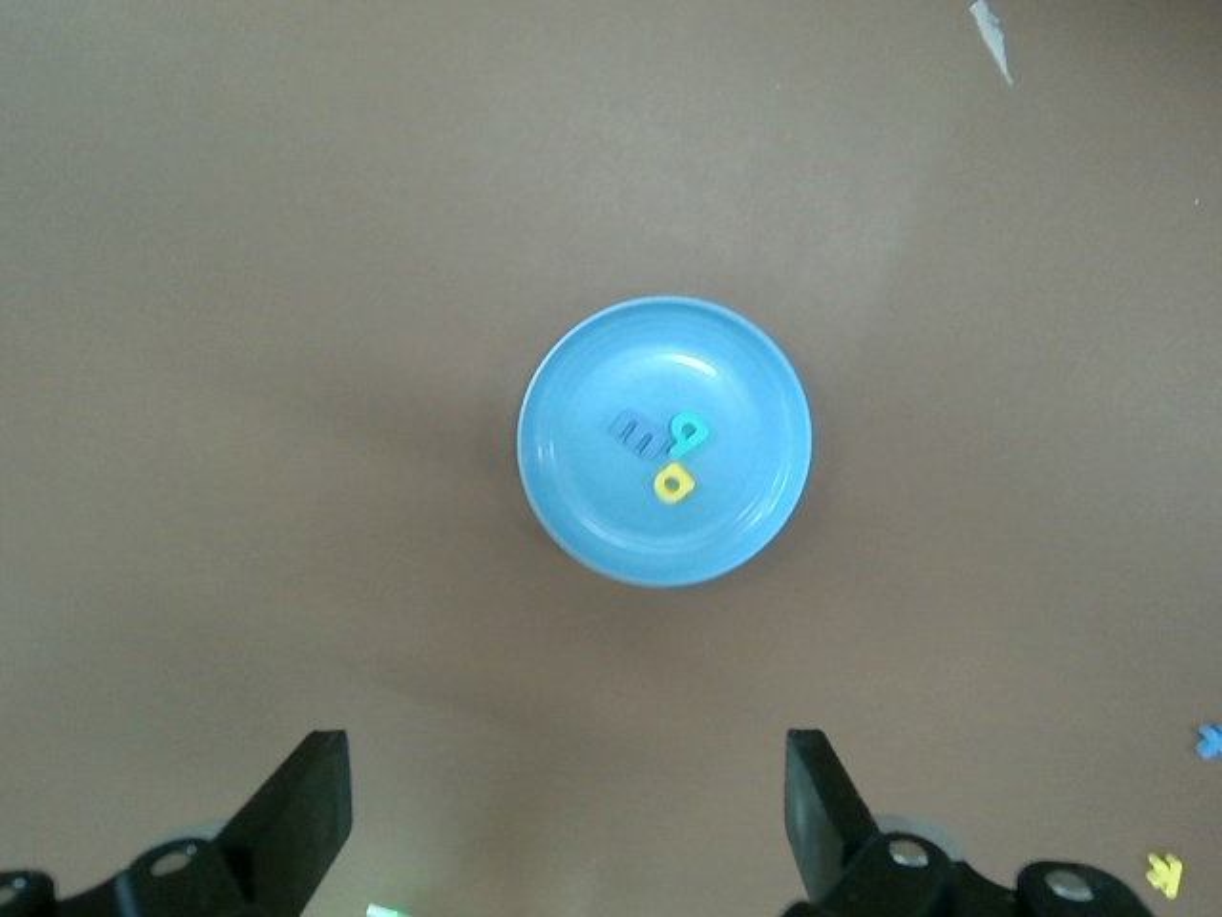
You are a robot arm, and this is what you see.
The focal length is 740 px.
Prompt: width check, the blue plate vs 5.1 inches: is it wider
[A] Yes
[B] No
Response: [A] Yes

